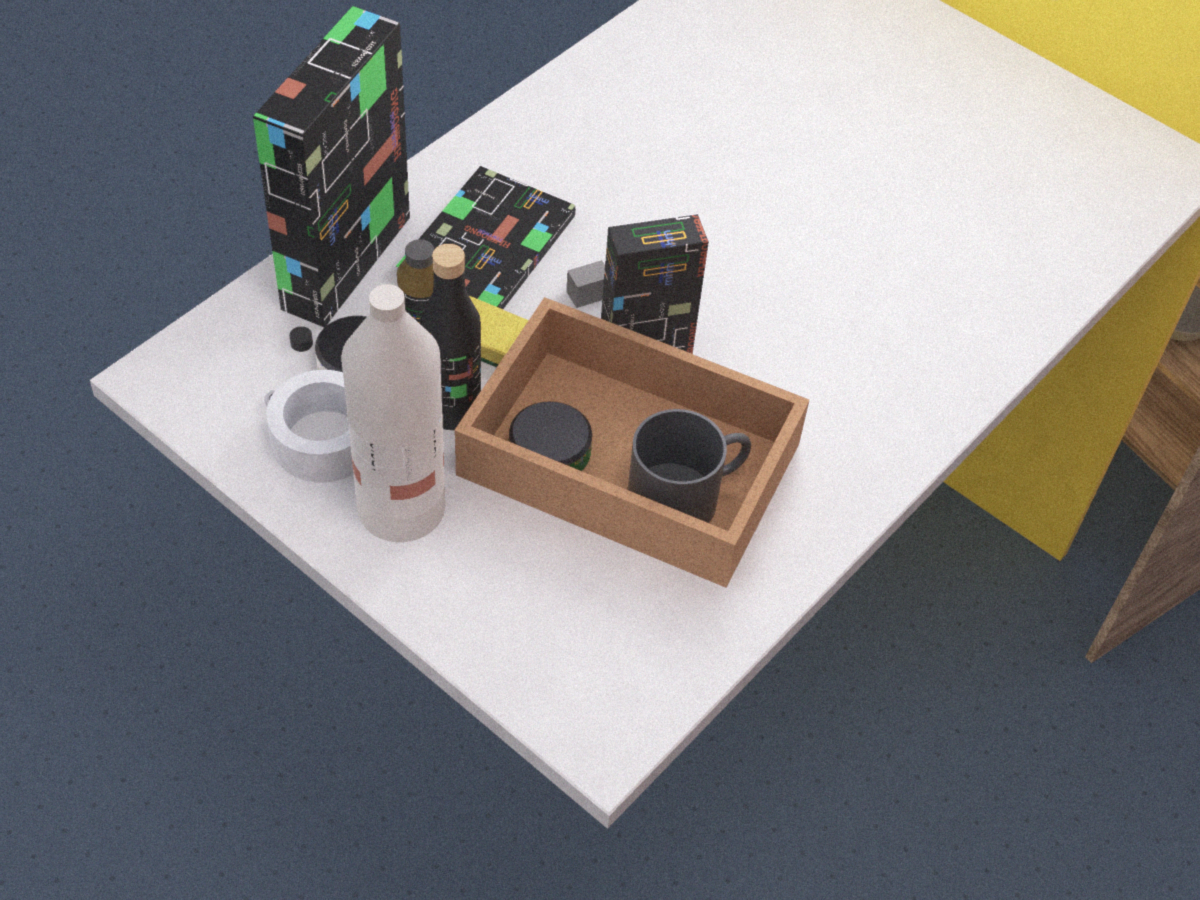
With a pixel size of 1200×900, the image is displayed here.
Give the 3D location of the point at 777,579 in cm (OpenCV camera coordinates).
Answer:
(17.5, 12.8, 169.5)

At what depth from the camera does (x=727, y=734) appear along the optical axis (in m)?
2.554

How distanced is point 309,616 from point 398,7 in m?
1.466

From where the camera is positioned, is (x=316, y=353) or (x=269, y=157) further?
(x=316, y=353)

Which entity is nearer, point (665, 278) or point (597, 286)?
point (665, 278)

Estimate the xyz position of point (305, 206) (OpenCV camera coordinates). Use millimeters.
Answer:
(-295, -244, 1719)

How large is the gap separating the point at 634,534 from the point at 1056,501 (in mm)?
1217

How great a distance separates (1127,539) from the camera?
2808 mm

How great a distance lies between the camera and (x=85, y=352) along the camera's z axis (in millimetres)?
2934

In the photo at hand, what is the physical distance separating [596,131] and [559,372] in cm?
38.5

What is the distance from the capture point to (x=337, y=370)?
1784mm

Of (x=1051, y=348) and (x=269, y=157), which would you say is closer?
(x=269, y=157)

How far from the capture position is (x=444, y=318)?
5.452ft

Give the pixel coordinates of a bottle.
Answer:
(395, 420)

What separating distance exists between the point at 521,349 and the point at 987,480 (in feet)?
4.104

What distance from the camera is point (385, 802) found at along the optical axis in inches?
96.86

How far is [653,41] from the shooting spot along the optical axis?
2180 millimetres

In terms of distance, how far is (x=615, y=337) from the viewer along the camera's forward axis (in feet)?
5.851
